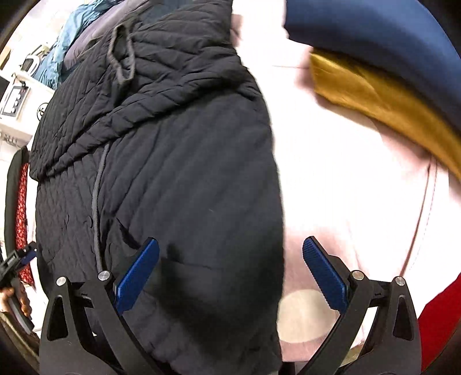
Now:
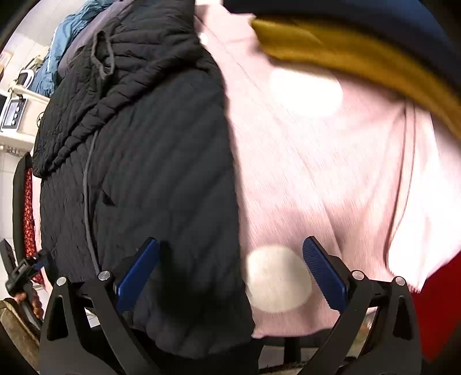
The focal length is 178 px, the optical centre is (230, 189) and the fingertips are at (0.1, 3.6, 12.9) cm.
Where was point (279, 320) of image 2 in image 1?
[301, 349]
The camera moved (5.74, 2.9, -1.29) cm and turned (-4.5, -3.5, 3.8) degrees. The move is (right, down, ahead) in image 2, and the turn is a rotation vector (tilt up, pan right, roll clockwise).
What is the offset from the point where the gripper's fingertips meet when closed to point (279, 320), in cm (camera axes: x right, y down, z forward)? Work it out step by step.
Match in image 1: (301, 349)
Lens distortion: too large to triangulate
Depth by eye ≈ 14.3 cm
Right of the camera ≈ 5.0 cm
Down from the camera ≈ 13.6 cm
From the fingertips = (right, down, depth) − fingertips = (5.0, 13.6, 14.3) − (0.1, 3.6, 12.9) = (4.9, 10.0, 1.4) cm
Between the fingers? no
